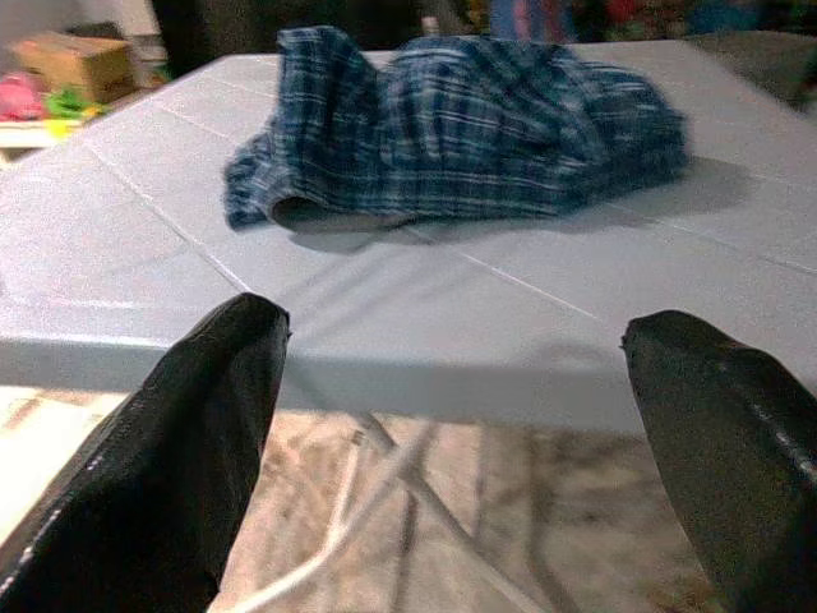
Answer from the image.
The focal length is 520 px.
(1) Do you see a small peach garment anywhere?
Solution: No
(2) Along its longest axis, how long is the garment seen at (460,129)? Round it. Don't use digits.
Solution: Twenty-five centimetres
